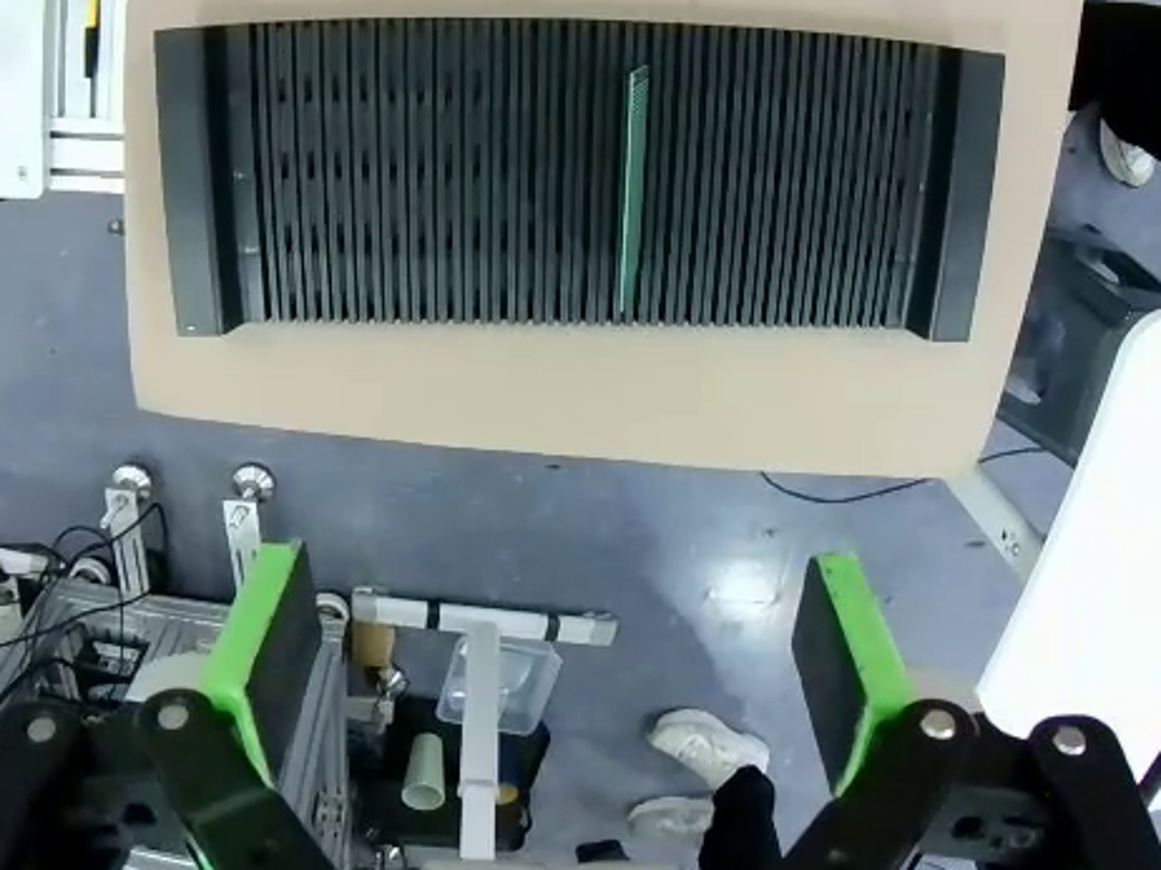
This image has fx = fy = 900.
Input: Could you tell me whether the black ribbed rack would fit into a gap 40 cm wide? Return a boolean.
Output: True
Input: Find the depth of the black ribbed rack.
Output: About 50.4 cm
